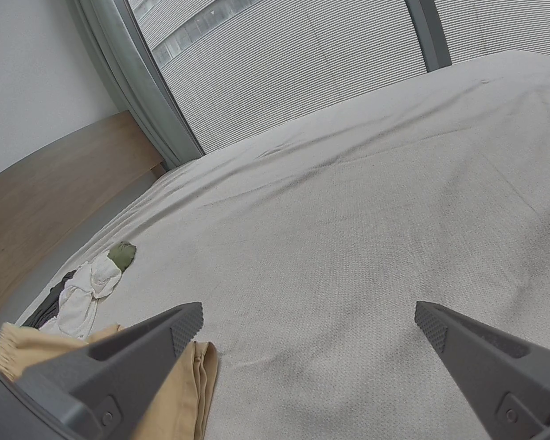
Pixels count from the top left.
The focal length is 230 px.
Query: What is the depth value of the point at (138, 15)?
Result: 963 millimeters
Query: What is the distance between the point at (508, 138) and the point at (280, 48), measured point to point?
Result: 1060 millimeters
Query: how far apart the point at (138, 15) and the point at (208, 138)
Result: 913 millimeters
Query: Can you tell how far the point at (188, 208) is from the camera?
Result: 566 millimeters
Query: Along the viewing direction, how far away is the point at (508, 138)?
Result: 195 millimeters
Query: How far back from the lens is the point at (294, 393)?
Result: 135 millimeters
